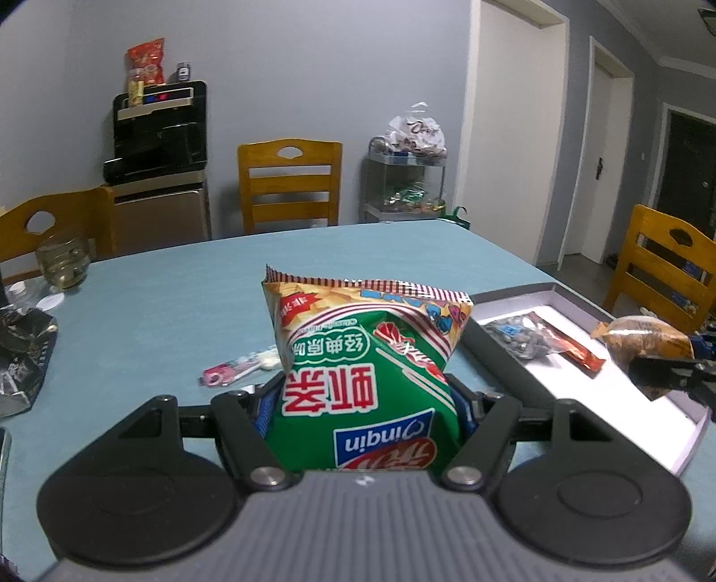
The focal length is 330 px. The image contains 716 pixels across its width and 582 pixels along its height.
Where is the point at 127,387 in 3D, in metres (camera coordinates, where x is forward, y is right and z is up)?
(0.270, -0.244, -0.094)

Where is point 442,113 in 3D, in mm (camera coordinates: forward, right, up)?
(1565, 427, 983)

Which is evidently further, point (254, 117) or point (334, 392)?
point (254, 117)

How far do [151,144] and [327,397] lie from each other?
1416 millimetres

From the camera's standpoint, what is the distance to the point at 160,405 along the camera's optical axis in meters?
0.085

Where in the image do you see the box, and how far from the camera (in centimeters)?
(510, 293), 43.0 centimeters

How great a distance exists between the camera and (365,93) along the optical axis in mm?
1377

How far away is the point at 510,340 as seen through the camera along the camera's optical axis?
1.090 ft

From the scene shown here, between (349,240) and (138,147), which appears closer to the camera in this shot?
(349,240)

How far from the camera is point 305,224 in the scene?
150.9 cm

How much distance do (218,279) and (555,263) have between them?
9.543ft

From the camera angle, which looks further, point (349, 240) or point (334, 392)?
point (349, 240)

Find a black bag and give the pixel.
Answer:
[23,349]

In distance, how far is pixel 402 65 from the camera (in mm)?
1354

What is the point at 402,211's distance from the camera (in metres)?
1.522

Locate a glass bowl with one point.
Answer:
(63, 264)

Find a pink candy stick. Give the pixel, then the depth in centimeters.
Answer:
(237, 367), 30.9 centimeters

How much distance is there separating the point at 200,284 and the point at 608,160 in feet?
12.228

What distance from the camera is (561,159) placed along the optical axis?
6.677 ft

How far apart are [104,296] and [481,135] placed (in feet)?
6.794

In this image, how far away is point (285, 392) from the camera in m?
0.104
